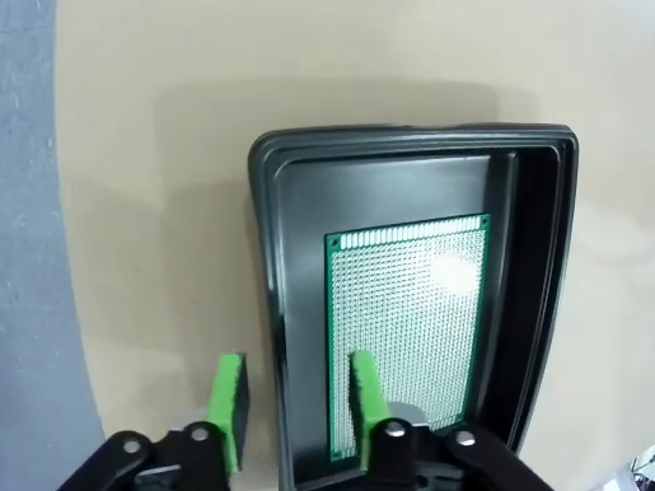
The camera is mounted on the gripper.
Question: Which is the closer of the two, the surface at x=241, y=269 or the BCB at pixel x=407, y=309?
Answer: the surface at x=241, y=269

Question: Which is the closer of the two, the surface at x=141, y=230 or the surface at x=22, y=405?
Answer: the surface at x=141, y=230

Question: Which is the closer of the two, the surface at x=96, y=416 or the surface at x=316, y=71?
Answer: the surface at x=316, y=71

